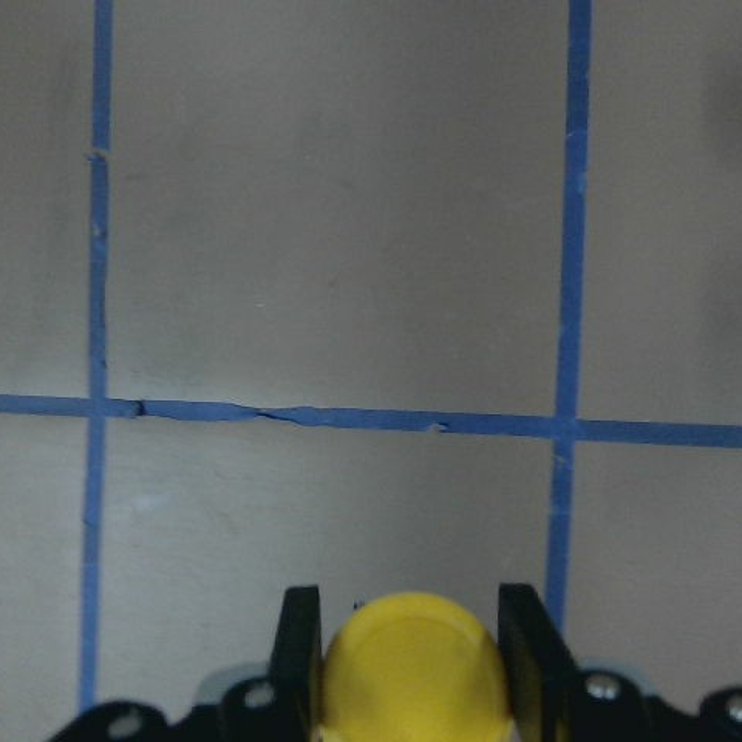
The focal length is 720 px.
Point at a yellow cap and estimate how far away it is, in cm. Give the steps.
Location: (411, 665)
Edge pixels: (325, 667), (503, 667)
Size in pixels = 503 - 325 = 178 px
Real size ≈ 3.5 cm
Distance = focal length * real size / size in pixels = 720 * 3.5 / 178 = 14.2 cm
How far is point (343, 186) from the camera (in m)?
0.352
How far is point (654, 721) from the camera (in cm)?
10.9
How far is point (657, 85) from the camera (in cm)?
32.4
